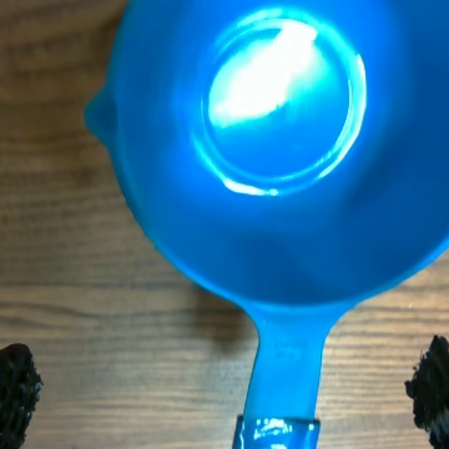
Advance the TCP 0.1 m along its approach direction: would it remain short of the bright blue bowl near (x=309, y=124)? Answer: No.
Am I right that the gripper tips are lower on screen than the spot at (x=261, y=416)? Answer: No.
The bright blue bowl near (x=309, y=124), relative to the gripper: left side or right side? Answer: right
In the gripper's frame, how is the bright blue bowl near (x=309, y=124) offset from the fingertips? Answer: Right by 0.024 m, up by 0.044 m, forward by 0.060 m.
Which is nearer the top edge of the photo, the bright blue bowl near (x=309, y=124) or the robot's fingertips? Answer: The bright blue bowl near (x=309, y=124).
